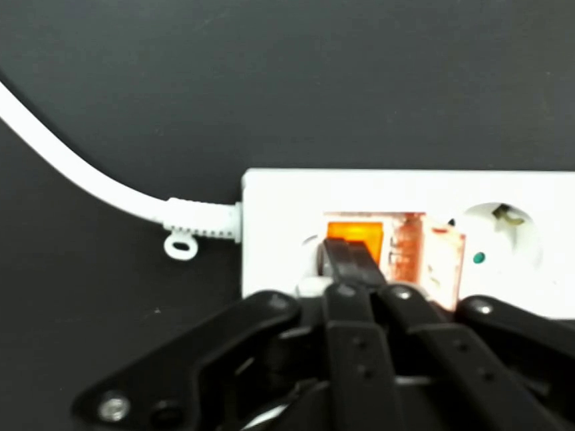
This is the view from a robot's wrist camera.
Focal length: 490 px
<question>how much behind the spot at pixel 538,429 is the spot at pixel 420,60
a: 8 centimeters
b: 12 centimeters</question>
<answer>b: 12 centimeters</answer>
<question>Checking: how far is the spot at pixel 522,197 from my camera right now?
a: 37 centimeters
b: 10 centimeters
c: 72 centimeters
d: 19 centimeters</question>
<answer>d: 19 centimeters</answer>
<question>What depth would a depth sensor at the camera report for the orange rectangular rocker at 363,231?
a: 36 centimeters
b: 18 centimeters</question>
<answer>b: 18 centimeters</answer>
<question>Is the black tabletop at 430,76 more remote from the camera than the spot at pixel 253,359?
a: No
b: Yes</question>
<answer>b: Yes</answer>
<question>depth of the spot at pixel 8,222
a: 10 centimeters
b: 20 centimeters</question>
<answer>b: 20 centimeters</answer>
<question>What's the depth of the spot at pixel 110,281 in this frame?
a: 44 centimeters
b: 64 centimeters
c: 21 centimeters
d: 30 centimeters</question>
<answer>c: 21 centimeters</answer>
